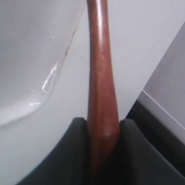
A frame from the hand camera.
Prompt: From this vantage point, how far off is the point at (10,102)?
Response: Approximately 26.6 cm.

Prompt: Distance, the point at (165,8) to the wooden spoon at pixel (100,57)?
Response: That's roughly 31.1 cm.

Prompt: In terms of distance to the camera, which is greater: the wooden spoon at pixel (100,57) or the point at (165,8)?
Response: Probably the point at (165,8).

Prompt: Can you see whether the point at (18,174) or the point at (9,4) is farther from the camera?
Response: the point at (18,174)

Prompt: If you measured straight from the point at (18,174) to the point at (167,174) with a ruler, what would you get?
Response: About 33.2 cm apart.

Prompt: How much farther off is the point at (55,80) than the point at (167,174)?
Response: Roughly 22.1 cm.

Prompt: Guess how far the point at (2,108) is from the lens.
Response: I'd say 26.4 cm.

